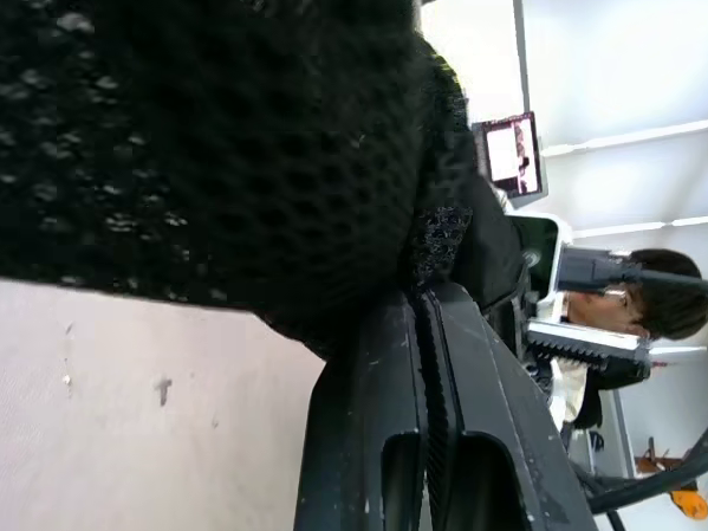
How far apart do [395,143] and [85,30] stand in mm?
38

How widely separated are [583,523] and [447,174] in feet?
0.182

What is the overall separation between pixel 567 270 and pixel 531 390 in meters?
0.143

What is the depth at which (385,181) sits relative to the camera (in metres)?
0.066

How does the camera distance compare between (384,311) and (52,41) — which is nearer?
(52,41)

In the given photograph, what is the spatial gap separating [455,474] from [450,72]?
0.064m

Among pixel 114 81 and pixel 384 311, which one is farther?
pixel 384 311

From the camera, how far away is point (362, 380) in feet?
0.212

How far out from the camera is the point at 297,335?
0.087 meters

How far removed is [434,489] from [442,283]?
0.036m

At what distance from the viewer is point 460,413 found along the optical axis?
61mm

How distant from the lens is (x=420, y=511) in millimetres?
64

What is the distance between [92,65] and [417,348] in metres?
0.054

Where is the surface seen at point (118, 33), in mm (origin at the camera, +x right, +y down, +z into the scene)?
(-24, -24, 48)

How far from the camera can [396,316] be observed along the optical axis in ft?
0.243

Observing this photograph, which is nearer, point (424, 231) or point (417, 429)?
point (417, 429)

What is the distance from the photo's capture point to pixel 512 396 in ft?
0.211

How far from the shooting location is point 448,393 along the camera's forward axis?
63 mm

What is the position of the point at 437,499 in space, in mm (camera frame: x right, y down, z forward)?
(12, 32, 63)

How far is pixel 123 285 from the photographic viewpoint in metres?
0.063

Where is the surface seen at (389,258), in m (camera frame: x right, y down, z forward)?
(0.006, -0.001, 0.078)
